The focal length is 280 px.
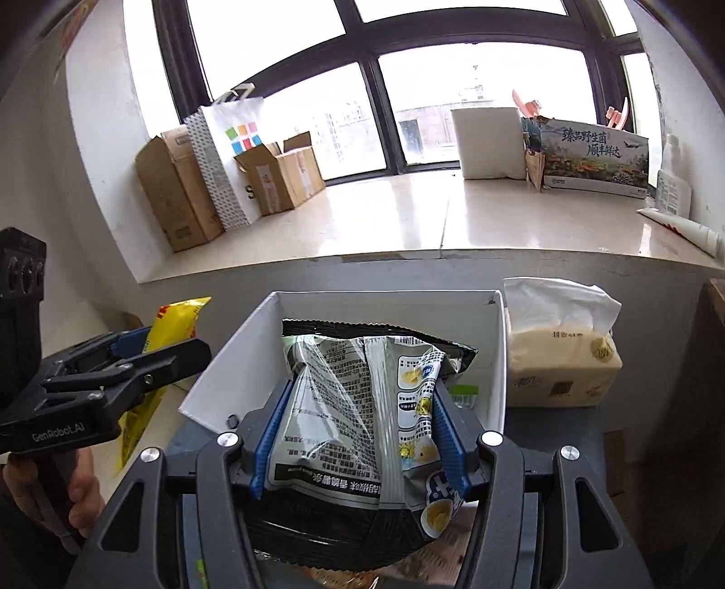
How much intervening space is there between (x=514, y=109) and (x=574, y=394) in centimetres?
58.0

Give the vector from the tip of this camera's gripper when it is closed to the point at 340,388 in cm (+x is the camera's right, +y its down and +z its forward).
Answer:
(-0.8, -0.8, -2.4)

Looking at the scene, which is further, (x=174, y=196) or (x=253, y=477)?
(x=174, y=196)

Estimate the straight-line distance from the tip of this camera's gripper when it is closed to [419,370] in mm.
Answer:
33

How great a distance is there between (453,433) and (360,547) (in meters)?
0.054

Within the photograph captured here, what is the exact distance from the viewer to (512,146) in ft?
1.559

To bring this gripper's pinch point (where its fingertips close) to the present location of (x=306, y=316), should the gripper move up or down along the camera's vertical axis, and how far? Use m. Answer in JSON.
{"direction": "up", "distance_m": 0.033}

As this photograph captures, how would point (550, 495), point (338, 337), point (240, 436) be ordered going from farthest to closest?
1. point (338, 337)
2. point (240, 436)
3. point (550, 495)

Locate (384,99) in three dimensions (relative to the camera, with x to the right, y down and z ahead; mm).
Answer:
(83, -639, 649)

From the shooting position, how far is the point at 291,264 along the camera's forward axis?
0.435 m

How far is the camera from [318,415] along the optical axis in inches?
3.57

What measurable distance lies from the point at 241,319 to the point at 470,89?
2.913 feet

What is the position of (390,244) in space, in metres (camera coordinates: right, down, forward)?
(0.047, -0.096, 0.379)

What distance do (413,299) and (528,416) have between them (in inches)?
7.48

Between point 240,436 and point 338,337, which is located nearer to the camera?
point 240,436

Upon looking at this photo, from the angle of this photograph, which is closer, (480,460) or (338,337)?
(480,460)

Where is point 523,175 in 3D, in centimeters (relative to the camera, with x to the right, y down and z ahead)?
(38.7, -32.4, 50.8)

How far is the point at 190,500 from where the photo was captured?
248 millimetres

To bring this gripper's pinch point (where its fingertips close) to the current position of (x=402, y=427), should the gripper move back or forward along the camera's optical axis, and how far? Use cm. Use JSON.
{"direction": "back", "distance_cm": 3.5}

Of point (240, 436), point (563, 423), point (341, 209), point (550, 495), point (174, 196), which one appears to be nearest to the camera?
point (550, 495)

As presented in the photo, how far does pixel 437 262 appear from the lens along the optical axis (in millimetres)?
347

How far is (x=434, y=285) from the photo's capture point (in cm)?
36.6

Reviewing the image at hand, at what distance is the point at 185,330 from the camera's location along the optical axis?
138 millimetres

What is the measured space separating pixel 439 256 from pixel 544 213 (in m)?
0.219

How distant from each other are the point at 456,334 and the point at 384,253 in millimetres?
145

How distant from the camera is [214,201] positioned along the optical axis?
28.35 inches

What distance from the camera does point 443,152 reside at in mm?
730
